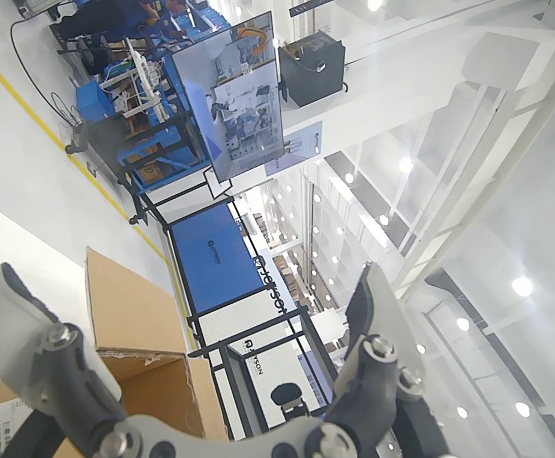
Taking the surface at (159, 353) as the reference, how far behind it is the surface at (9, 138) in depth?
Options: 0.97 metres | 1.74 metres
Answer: 0.97 metres
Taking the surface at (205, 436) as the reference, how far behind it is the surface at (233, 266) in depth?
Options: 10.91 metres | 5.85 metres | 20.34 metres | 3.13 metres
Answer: 3.13 metres
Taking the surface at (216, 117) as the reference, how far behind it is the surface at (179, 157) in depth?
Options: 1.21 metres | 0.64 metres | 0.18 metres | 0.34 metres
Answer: 0.64 metres
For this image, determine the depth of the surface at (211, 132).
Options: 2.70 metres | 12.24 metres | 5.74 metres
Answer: 2.70 metres
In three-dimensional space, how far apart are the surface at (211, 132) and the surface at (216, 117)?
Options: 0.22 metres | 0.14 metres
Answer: 0.14 metres
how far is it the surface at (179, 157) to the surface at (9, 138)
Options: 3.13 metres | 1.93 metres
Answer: 1.93 metres
